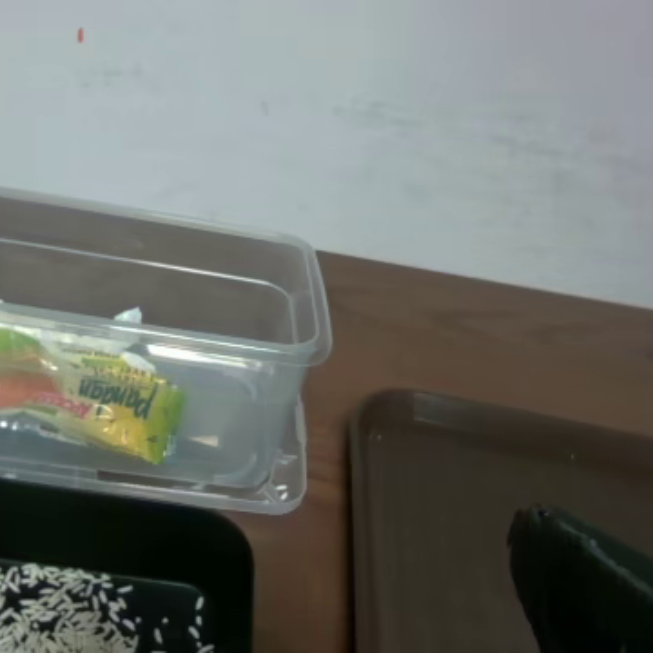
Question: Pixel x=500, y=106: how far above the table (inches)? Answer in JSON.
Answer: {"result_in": 6.5}

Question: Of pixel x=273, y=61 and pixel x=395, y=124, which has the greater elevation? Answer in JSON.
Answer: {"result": "pixel x=273, y=61"}

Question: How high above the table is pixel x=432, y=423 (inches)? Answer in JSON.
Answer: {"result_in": 0.0}

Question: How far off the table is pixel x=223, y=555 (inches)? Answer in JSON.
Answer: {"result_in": 1.0}

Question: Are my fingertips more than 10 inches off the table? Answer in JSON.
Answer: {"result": false}

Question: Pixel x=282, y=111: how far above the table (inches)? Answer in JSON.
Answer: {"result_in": 4.9}

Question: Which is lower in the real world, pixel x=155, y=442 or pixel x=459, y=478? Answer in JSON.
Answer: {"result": "pixel x=459, y=478"}

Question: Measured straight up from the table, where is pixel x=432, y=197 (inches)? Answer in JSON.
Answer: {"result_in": 2.8}

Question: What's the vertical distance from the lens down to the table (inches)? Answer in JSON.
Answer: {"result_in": 9.5}

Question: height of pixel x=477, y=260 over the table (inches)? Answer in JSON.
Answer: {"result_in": 0.6}

